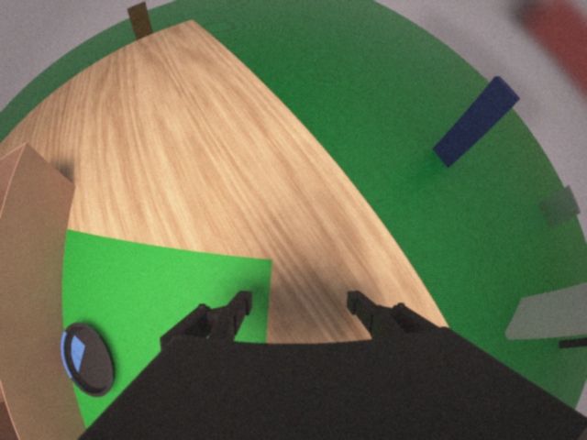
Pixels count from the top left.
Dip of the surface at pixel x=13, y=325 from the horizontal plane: 90°
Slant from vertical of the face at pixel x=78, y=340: 89°
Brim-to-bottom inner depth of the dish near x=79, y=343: 11 millimeters
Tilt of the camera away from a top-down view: 22°
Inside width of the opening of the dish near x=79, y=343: 74 millimeters
